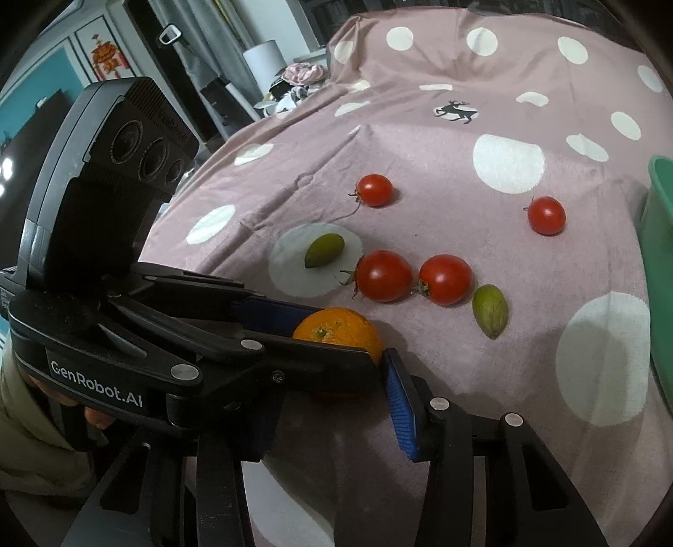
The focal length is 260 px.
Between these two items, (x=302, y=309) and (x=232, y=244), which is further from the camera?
(x=232, y=244)

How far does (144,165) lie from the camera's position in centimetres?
7.9

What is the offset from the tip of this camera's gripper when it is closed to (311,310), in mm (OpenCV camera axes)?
(-13, -24, 9)

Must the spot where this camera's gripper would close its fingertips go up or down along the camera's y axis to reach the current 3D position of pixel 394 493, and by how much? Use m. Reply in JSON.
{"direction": "down", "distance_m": 0.050}

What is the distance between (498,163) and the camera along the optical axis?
0.575ft

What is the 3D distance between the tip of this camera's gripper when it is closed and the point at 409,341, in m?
0.039

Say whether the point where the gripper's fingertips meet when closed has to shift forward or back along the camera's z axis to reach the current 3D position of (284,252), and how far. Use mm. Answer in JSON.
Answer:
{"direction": "forward", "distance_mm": 64}

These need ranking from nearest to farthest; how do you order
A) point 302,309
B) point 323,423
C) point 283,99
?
point 323,423
point 302,309
point 283,99

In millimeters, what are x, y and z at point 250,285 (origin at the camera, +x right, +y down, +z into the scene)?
(-61, -1, 183)

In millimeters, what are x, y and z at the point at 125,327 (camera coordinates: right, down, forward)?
(-74, 14, 69)

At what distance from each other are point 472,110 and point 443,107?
47 mm

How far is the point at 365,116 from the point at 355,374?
0.381 meters

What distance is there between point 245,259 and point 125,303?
0.400 ft

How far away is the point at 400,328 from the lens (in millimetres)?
137

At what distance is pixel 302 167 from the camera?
29.3 centimetres

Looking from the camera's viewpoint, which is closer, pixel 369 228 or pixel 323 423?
pixel 323 423

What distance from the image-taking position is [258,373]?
2.79 inches

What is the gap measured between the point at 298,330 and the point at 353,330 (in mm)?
25

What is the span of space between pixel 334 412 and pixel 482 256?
0.128m

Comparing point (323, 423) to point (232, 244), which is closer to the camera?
point (323, 423)

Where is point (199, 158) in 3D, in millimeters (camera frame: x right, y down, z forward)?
(-1273, -1216, 1995)

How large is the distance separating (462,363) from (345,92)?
58.2cm

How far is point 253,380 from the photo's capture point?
0.228ft

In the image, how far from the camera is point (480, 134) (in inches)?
7.16

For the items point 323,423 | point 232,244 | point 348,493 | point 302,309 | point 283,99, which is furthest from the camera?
point 283,99

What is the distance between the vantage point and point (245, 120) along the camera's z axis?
1.128 metres

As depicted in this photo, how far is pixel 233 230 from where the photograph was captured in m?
0.197
